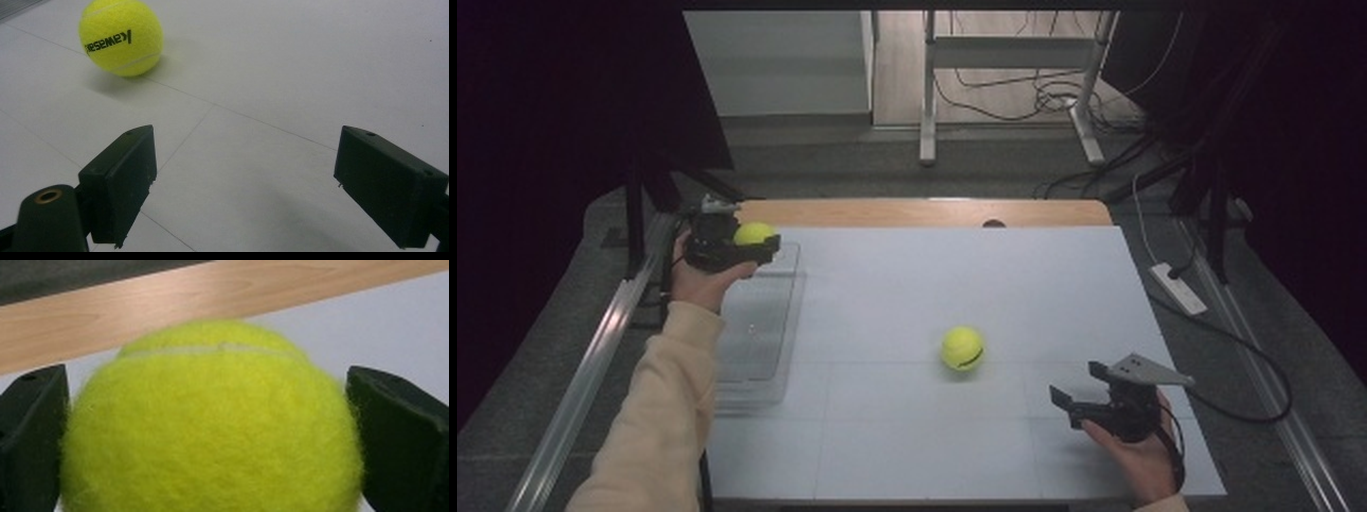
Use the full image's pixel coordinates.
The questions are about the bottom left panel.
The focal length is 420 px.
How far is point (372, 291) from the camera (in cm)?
35.6
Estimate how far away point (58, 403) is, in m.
0.101
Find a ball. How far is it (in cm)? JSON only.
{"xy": [208, 476], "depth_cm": 8.2}
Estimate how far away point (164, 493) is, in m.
0.083
